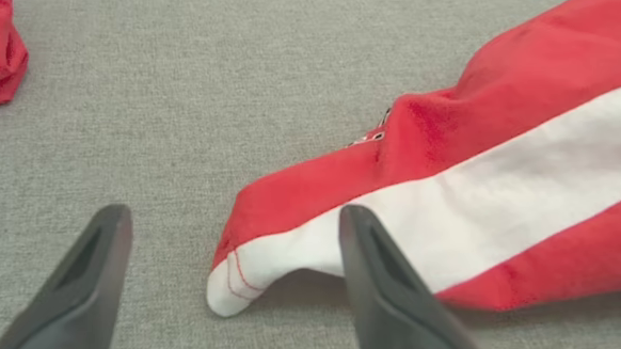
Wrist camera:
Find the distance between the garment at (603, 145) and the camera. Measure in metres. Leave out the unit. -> 0.18
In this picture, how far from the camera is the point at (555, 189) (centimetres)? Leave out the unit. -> 18
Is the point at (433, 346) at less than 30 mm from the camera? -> No
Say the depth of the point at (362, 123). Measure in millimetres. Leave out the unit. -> 250
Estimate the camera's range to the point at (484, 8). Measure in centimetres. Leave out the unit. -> 37
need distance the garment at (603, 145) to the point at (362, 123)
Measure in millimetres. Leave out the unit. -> 99
